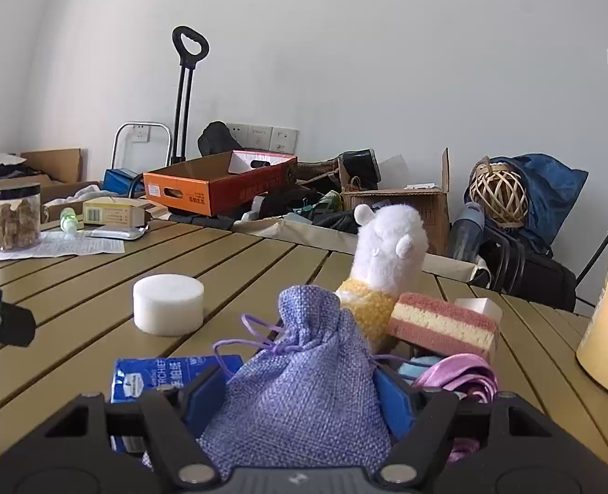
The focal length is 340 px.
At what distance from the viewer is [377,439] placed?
99 mm

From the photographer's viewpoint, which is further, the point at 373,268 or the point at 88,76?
the point at 88,76

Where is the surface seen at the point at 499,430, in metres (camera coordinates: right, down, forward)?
(0.045, 0.040, 0.061)

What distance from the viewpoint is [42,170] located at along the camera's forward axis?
4.335 feet

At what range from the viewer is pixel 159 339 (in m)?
0.239

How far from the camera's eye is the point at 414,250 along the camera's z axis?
9.03 inches

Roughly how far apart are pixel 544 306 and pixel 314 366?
22.02 inches

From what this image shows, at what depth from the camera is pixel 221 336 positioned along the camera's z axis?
0.860 feet

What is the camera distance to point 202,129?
117.8cm

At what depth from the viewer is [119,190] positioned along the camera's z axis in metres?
1.101

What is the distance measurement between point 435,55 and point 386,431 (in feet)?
3.926

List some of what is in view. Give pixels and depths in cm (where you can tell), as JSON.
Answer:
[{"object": "blue tissue pack", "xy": [151, 376], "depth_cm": 15.8}, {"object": "purple drawstring pouch", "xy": [306, 384], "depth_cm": 11.5}, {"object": "slatted table", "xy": [252, 264], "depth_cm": 45.4}, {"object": "pink sponge", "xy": [441, 324], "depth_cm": 20.4}, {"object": "pink cloth", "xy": [459, 374]}, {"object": "plush toy", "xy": [384, 254], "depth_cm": 23.6}]

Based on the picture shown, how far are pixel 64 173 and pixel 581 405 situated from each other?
5.984ft

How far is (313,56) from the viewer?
105.5 cm

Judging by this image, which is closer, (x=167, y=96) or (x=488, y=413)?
(x=488, y=413)

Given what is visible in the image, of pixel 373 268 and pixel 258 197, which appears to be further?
pixel 258 197

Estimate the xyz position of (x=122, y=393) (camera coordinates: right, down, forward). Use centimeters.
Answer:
(-9.0, 6.9, 14.0)

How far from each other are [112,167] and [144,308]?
1.287 meters
